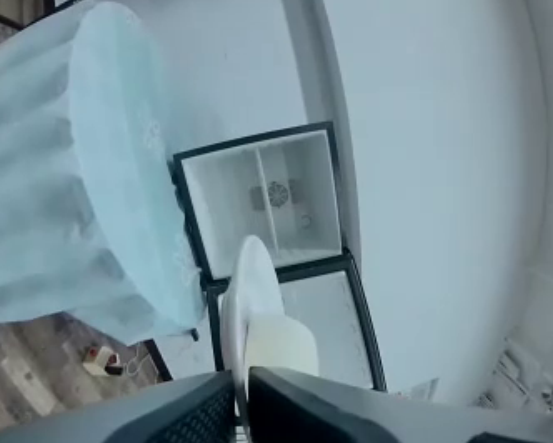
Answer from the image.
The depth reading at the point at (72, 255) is 0.3 meters.
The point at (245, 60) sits 1.1 meters from the camera.
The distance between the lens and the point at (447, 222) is 1.3 meters.
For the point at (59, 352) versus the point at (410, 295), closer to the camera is the point at (59, 352).
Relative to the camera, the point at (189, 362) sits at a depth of 1.5 meters.
